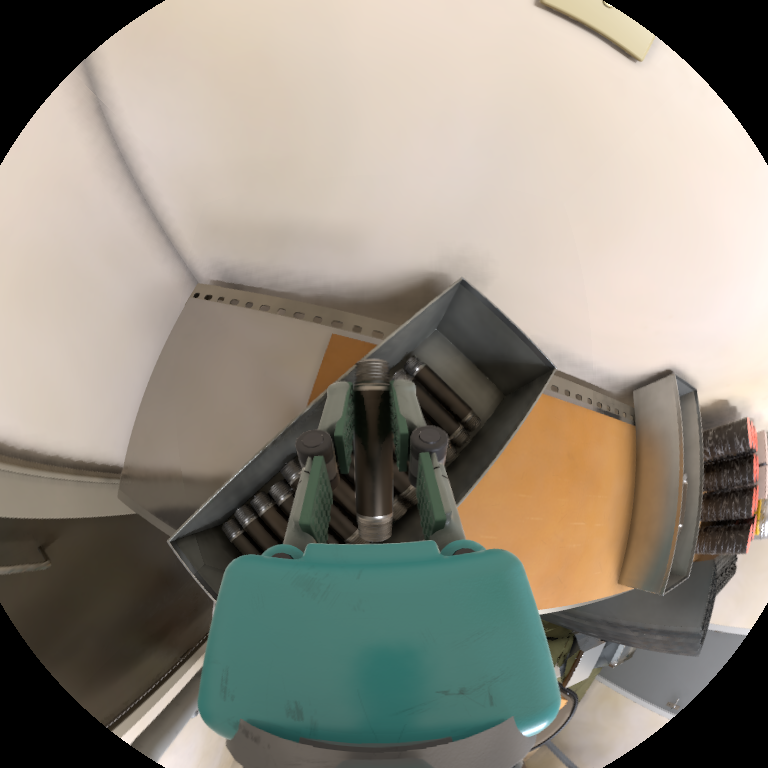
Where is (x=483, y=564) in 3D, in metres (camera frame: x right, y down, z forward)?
(0.021, 0.038, 0.045)

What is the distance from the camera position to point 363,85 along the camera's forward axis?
0.098 m

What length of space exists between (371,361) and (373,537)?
3.81 inches

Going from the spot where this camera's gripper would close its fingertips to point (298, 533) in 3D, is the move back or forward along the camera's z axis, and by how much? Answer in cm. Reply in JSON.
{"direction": "back", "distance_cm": 6.5}

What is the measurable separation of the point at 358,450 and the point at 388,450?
16 millimetres

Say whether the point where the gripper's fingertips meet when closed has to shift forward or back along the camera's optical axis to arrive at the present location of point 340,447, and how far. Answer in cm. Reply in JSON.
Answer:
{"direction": "back", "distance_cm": 2.8}

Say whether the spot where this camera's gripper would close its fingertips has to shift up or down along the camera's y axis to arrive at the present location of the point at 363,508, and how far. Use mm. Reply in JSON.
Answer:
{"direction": "down", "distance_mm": 51}

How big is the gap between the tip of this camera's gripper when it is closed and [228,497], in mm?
148

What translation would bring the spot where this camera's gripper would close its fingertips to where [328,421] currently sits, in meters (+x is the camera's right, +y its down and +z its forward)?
(-0.018, 0.000, -0.024)

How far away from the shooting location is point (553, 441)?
29.0 centimetres

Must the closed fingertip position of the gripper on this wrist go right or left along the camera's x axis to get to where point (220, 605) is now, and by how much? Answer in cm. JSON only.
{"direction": "left", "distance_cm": 2.8}

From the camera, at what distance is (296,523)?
70 millimetres

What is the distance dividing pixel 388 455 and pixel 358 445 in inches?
0.66

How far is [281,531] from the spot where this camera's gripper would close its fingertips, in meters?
0.152

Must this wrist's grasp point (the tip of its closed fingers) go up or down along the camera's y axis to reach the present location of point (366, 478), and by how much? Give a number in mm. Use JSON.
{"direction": "down", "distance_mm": 33}

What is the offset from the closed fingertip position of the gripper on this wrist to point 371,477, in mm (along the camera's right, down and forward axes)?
(0, 32, -3)

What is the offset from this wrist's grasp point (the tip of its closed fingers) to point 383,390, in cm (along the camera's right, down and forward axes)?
(0.6, -1.3, 0.4)

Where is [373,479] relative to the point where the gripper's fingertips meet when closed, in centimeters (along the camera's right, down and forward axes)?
(0.1, 3.3, -0.3)

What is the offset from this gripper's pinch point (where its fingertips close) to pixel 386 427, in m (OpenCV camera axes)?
(0.007, 0.007, 0.003)

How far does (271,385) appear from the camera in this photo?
28.2cm
